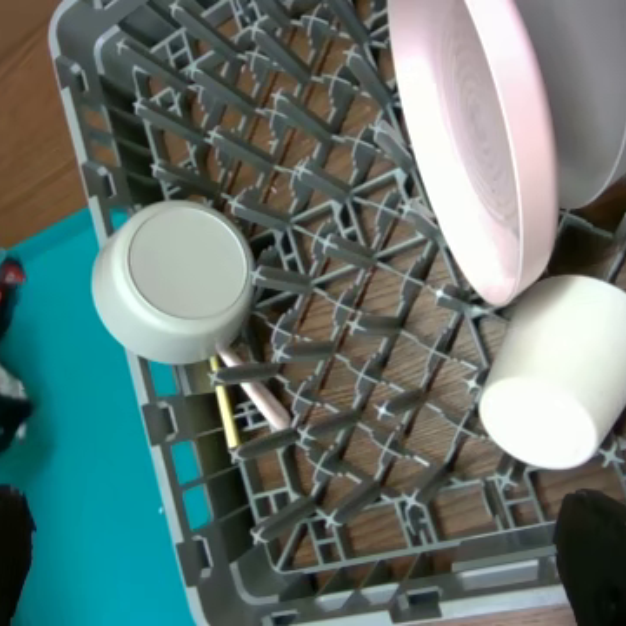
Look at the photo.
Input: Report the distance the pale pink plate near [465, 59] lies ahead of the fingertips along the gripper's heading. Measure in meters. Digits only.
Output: 0.259
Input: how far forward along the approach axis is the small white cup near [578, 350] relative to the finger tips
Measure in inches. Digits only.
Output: 6.6
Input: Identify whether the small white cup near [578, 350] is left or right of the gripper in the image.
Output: right
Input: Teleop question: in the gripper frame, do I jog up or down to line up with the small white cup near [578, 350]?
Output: down
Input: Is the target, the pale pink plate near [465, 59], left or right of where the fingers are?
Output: right
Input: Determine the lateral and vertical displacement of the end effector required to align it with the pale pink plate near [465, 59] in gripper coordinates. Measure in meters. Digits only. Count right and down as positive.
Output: 0.091, -0.068
